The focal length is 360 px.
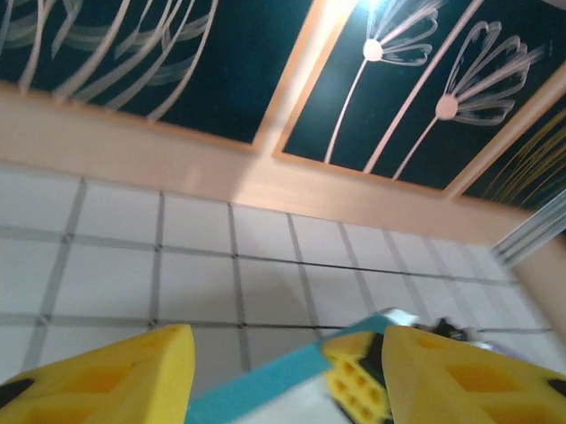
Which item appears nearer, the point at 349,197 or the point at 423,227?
the point at 349,197

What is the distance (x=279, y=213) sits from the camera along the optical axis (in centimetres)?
57.6

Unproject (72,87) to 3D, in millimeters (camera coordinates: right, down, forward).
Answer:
(-227, -135, 378)

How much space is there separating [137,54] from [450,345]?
15.55 inches

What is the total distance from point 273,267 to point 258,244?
0.04 metres

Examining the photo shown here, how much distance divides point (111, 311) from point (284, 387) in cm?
22.5

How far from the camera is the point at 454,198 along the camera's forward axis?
2.069ft

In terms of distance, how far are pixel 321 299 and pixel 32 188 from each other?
15.52 inches

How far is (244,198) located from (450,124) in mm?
317

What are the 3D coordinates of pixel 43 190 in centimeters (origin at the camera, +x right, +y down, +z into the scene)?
(-29.5, -2.7, 43.1)

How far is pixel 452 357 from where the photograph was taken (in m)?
0.07

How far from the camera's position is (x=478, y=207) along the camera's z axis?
0.66 m

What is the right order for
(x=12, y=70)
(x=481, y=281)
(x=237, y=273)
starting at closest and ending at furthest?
(x=12, y=70) < (x=237, y=273) < (x=481, y=281)

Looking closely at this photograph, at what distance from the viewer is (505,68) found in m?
0.45

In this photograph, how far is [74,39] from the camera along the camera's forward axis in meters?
0.35

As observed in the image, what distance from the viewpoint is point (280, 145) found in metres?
0.48

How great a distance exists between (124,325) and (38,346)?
2.93 inches

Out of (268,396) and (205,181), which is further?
(205,181)

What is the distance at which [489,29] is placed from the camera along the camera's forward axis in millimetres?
409

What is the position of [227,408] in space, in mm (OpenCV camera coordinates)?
(-33, 117, 209)

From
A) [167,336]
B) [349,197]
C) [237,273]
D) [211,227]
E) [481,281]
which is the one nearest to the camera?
[167,336]

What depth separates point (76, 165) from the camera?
0.45 meters

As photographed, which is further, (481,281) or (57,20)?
(481,281)
